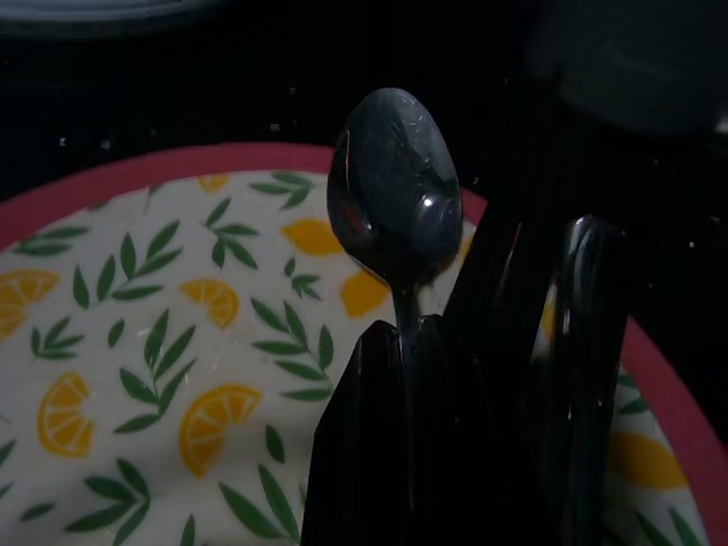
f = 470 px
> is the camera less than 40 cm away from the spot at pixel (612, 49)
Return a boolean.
true
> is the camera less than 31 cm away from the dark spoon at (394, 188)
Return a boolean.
true
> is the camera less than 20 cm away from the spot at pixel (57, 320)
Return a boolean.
true
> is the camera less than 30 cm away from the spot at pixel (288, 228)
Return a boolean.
true
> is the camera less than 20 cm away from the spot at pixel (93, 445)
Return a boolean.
true
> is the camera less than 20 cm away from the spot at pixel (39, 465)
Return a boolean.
true
